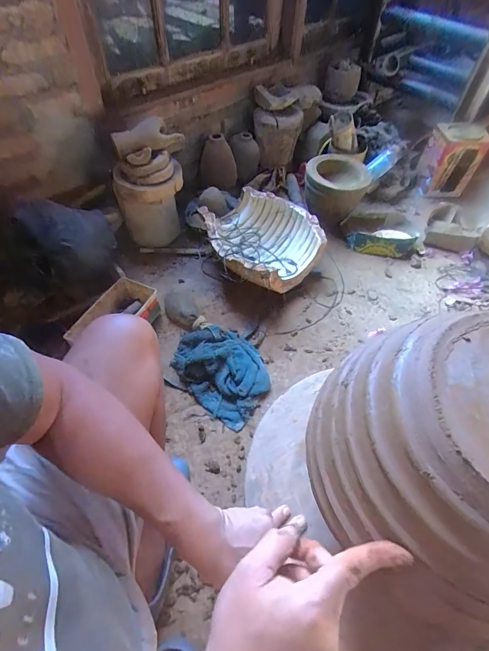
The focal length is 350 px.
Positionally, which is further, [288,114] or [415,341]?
[288,114]

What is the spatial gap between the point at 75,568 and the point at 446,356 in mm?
358

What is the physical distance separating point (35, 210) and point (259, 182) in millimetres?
780

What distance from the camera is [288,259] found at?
1075 mm

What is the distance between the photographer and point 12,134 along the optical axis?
89.2 centimetres

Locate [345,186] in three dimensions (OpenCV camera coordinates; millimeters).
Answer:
(321, -441, 1102)

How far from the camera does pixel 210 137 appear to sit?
119.5cm

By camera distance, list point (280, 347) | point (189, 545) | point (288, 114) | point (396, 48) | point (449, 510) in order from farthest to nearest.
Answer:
point (396, 48)
point (288, 114)
point (280, 347)
point (189, 545)
point (449, 510)

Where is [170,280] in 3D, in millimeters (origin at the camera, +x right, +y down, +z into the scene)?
(-231, -141, 1079)

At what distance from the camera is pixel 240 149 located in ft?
4.33

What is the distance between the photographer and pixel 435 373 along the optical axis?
0.26m

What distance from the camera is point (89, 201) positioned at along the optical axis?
1.07m

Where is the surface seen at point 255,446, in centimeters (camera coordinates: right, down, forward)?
(1.7, 19.0, 54.6)

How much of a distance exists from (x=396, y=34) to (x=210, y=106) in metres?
0.79

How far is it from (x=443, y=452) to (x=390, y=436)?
38 mm

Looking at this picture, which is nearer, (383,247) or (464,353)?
(464,353)

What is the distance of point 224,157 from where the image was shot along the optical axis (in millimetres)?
1276

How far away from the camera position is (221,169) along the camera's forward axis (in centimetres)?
131.5

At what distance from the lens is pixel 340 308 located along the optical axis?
105.3cm

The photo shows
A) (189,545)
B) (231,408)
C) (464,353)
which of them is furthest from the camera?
(231,408)

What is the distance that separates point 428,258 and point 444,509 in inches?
43.57

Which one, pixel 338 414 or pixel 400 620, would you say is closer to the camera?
pixel 338 414

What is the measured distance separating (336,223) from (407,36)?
2.672 ft
